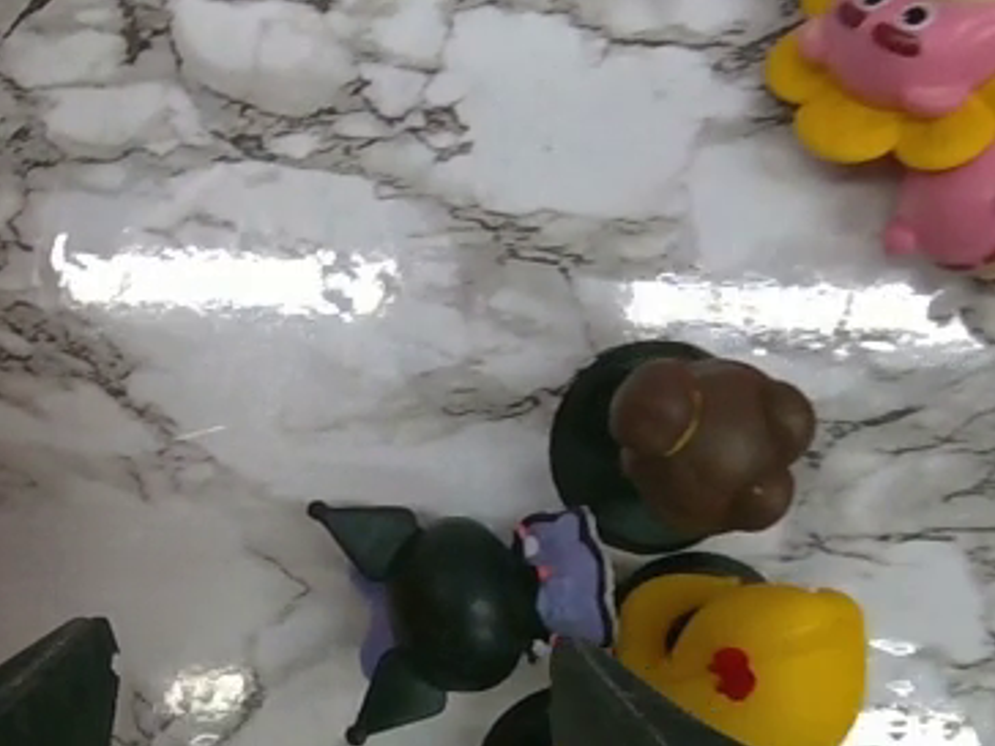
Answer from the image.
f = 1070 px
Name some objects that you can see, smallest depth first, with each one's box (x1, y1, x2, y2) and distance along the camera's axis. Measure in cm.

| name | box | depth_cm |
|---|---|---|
| brown bear figurine | [610, 358, 817, 538] | 18.5 |
| black figurine | [309, 503, 615, 746] | 21.4 |

